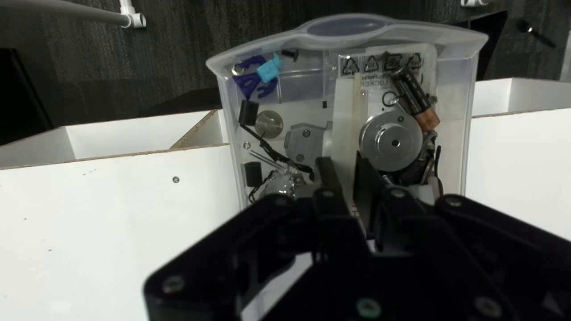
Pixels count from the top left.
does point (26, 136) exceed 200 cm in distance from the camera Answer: Nope.
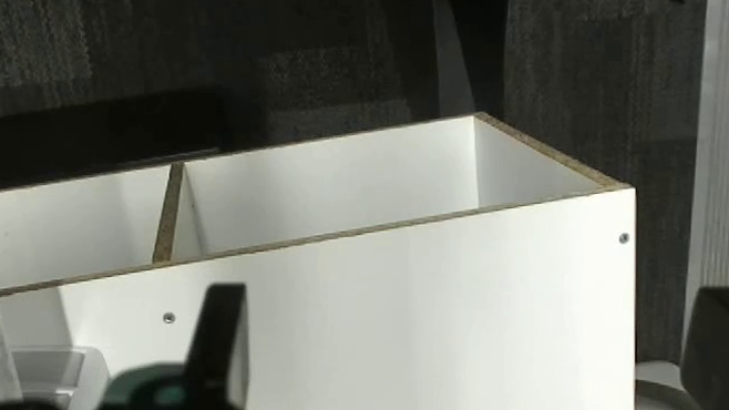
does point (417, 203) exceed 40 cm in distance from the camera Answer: Yep.
